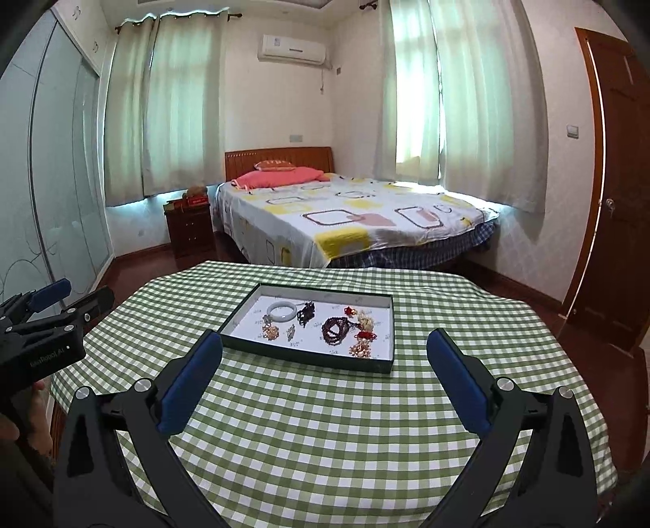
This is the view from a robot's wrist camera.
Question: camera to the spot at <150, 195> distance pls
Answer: 1.99 metres from the camera.

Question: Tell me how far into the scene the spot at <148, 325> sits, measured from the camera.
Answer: Somewhere near 0.49 metres.

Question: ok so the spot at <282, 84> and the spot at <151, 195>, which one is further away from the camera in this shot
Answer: The spot at <282, 84>, it's more distant.

